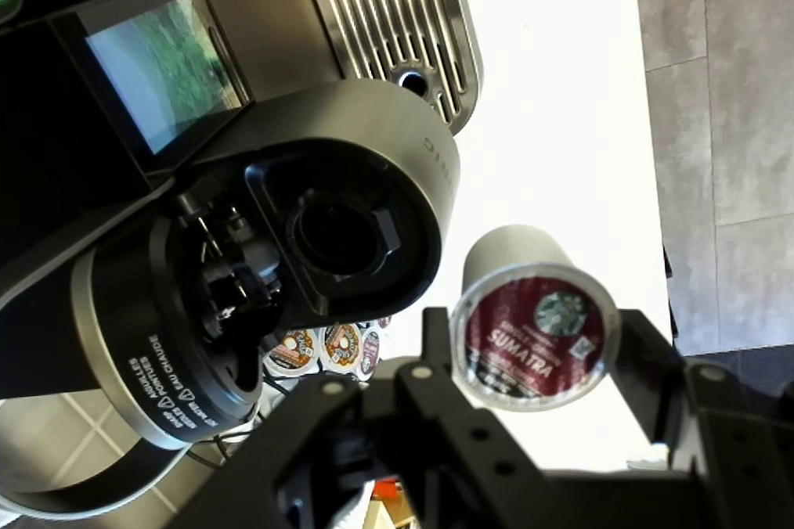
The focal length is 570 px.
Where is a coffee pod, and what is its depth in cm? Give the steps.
Location: (536, 323)
Opposite edges: (458, 303), (618, 342)
Apparent size = √((618 − 458)² + (342 − 303)²) = 165 px
True size ≈ 4.5 cm
Distance = focal length × true size ÷ apparent size = 570 × 4.5 ÷ 165 = 15.5 cm
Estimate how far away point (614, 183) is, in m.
0.587
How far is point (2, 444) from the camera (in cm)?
53.2
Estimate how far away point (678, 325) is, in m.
1.794
